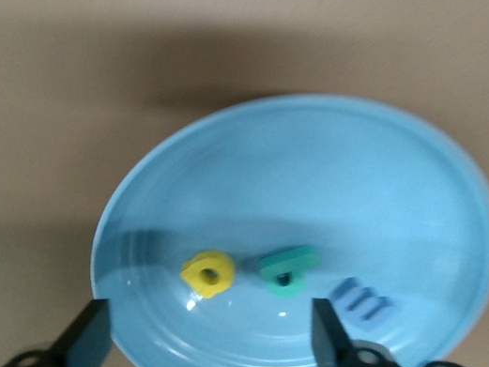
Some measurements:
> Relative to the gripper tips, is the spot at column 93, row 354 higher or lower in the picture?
Lower.
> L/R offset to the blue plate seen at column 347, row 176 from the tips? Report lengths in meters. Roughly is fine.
Right by 0.07 m.
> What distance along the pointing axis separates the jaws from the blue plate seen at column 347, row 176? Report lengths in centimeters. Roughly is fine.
2 cm.
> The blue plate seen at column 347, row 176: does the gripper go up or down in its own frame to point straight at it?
Up.
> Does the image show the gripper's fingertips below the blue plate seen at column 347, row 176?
Yes.
